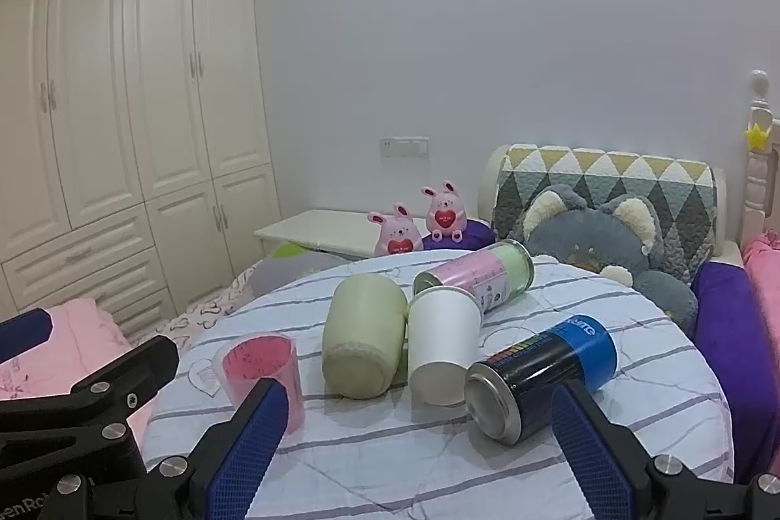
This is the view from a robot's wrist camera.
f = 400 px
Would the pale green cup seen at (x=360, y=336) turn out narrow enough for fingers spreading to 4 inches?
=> Yes.
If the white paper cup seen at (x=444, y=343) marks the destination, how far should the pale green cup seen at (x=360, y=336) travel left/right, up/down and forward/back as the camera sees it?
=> Right: 2.7 inches, down: 0.1 inches and back: 0.4 inches.
